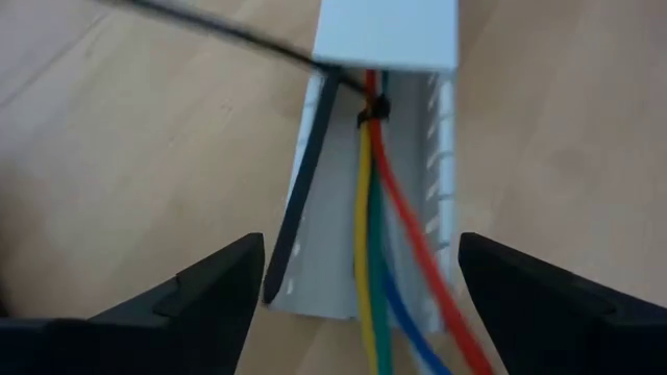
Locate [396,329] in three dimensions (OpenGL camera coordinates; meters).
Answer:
(0.024, -0.054, -0.131)

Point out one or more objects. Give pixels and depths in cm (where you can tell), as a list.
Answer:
- thin coloured cables [374, 260]
- long white slotted plastic channel [336, 208]: 14.8 cm

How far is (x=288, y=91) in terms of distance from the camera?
0.559ft

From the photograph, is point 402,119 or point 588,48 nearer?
point 402,119

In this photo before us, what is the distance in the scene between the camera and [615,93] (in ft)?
0.54

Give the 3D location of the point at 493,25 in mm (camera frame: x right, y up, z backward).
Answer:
(87, 91, -185)

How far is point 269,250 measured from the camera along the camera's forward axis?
14.4 cm

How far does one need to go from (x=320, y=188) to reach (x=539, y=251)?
0.10 metres

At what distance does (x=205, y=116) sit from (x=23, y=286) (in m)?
0.10

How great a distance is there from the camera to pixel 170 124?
0.16 metres

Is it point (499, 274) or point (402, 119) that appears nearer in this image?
point (499, 274)

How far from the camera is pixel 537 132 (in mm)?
160

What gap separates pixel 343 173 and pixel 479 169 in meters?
0.06

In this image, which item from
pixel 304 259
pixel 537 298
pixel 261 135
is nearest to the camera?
pixel 537 298

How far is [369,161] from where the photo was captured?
13.9cm

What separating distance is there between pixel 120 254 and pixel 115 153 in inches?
1.93

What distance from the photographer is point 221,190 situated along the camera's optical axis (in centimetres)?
15.4

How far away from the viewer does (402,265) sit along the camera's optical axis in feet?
0.44
